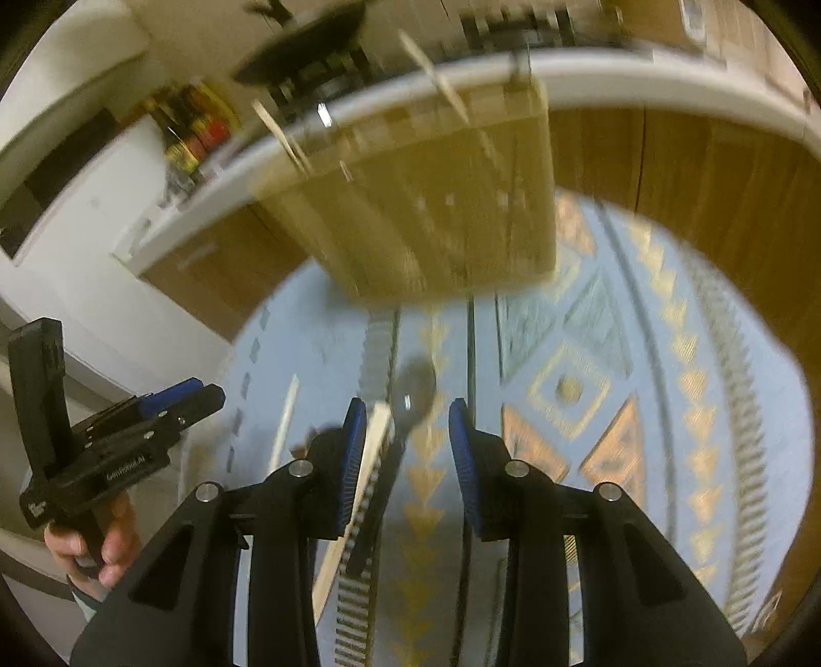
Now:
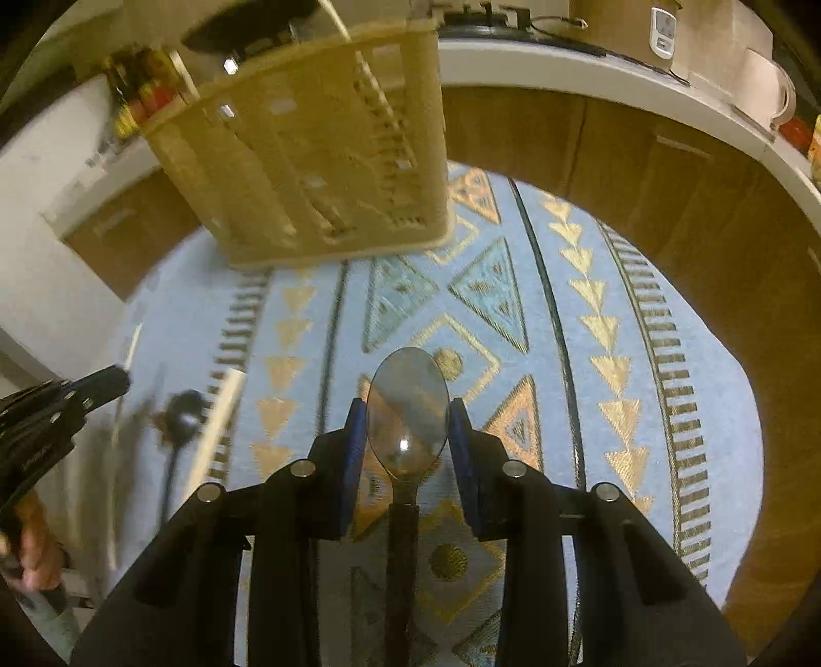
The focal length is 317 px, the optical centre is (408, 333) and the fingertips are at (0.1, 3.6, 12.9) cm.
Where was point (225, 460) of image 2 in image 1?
[376, 485]
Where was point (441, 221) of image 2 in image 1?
[552, 260]
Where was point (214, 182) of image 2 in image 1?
[340, 238]
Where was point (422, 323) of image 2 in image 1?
[546, 355]
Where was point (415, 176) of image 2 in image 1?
[528, 222]
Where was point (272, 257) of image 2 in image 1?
[395, 293]
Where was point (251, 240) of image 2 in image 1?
[375, 283]
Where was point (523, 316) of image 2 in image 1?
[624, 341]
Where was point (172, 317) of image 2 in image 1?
[297, 355]
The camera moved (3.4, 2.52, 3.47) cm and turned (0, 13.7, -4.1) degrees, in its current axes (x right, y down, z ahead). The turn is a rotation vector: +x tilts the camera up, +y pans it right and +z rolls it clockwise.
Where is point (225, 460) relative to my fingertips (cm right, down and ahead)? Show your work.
Same point in image 1: (376, 485)
Lens distortion: too large to triangulate
Estimated depth ≈ 15.4 cm
Right of the camera ≈ -10.9 cm
Down from the camera ≈ 7.5 cm
From the fingertips = (right, down, depth) - fingertips = (-10.9, 7.5, 15.4) - (0.1, 3.6, 12.9) = (-11.0, 3.9, 2.5) cm
Is that point where the fingertips would close? no
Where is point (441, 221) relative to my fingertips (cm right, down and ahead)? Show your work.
Same point in image 1: (552, 260)
Lens distortion: small
Without the rotation = (552, 260) rotated by (0, -13.7, 4.1) degrees = (472, 273)
Parallax in y = 273 - 221 = 52 px
Pixels from centre = 273 - 333 = -60 px
Depth = (focal length * move down - pixels from centre * move ahead) / parallax = (317 * 2.52 - (-60) * 3.47) / 52 = (798.84 - (-208.2)) / 52 = 1007.04 / 52 = 19.4 cm
Right of the camera ≈ 2.1 cm
Down from the camera ≈ -7.2 cm
From the fingertips = (right, down, depth) - fingertips = (2.1, -7.2, 19.4) - (0.1, 3.6, 12.9) = (2.0, -10.8, 6.5) cm
Is that point where the fingertips would close? no
